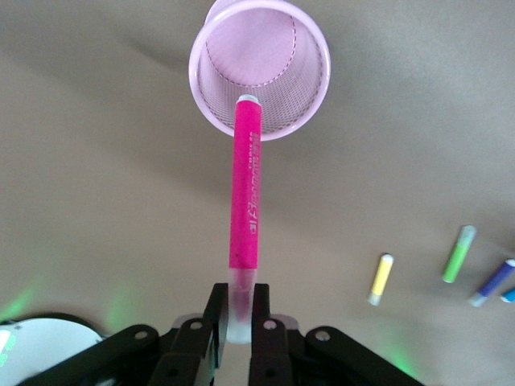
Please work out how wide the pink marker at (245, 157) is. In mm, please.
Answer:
About 14 mm.
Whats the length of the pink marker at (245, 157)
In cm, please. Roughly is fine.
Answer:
About 13 cm.
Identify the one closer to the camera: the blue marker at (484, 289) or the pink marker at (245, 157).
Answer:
The pink marker.
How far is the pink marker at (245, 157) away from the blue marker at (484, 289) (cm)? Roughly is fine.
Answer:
About 61 cm.
